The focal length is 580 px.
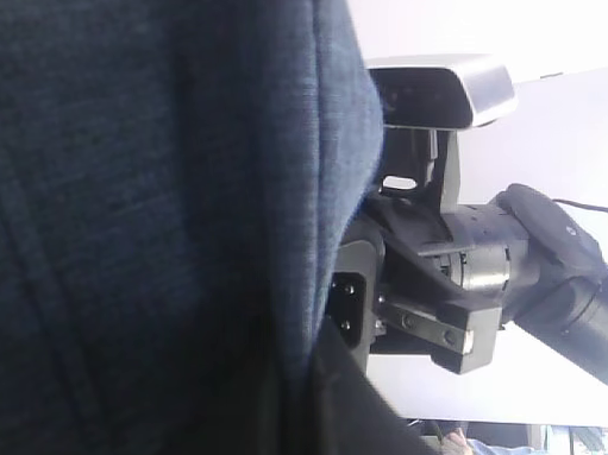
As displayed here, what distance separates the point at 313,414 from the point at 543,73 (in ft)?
2.563

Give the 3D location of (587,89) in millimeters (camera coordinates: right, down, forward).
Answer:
(363, -178, 765)

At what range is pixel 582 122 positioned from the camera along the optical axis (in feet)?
2.571

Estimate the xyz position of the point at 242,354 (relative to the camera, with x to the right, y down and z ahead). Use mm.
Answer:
(-11, 22, 100)

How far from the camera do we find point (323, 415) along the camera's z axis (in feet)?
0.272

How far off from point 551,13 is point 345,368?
72.1cm

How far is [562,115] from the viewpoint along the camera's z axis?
2.577 feet

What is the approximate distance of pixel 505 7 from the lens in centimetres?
69.4

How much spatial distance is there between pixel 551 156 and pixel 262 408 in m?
0.809

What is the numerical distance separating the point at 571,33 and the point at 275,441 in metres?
0.767

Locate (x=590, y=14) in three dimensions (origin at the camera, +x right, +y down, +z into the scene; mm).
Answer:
(337, -251, 699)

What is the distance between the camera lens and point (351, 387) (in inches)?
3.54

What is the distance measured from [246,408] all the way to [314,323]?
21mm

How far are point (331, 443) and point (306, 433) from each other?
18 millimetres

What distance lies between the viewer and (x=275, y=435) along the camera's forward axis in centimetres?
8.1

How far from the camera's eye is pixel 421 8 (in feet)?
2.286

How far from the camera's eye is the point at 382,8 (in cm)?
69.9

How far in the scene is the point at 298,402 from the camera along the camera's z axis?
0.311 feet
